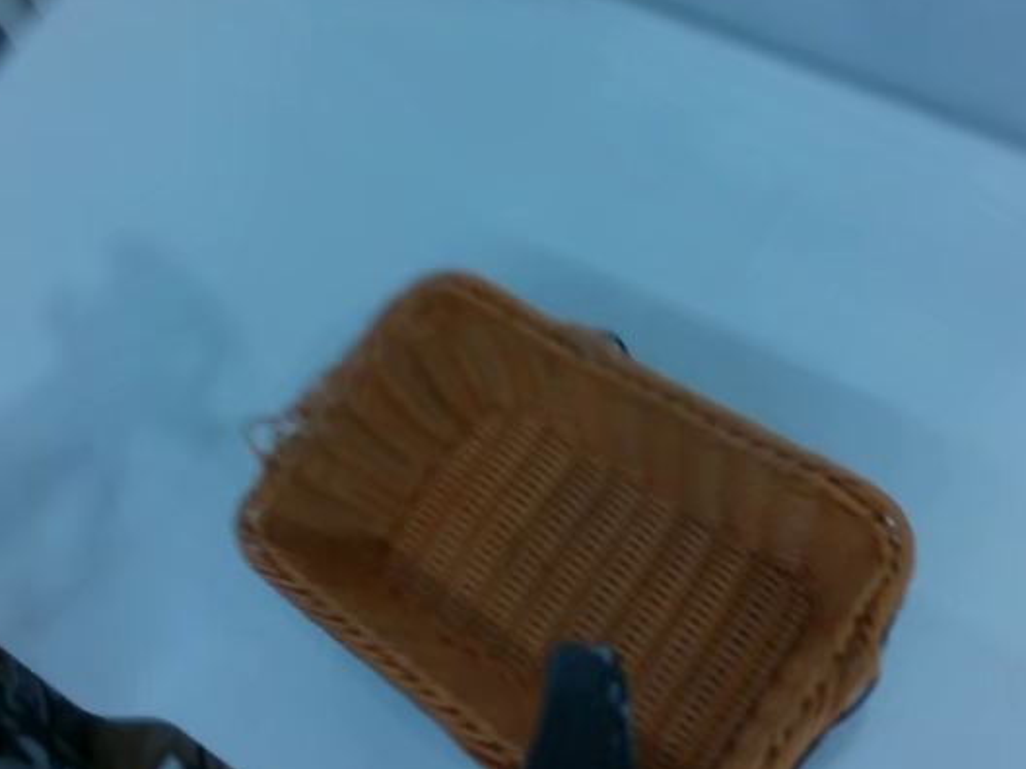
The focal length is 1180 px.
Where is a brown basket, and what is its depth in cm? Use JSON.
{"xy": [490, 490], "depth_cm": 69.8}
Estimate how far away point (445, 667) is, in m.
0.606
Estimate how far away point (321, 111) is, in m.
0.891
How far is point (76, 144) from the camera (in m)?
0.929
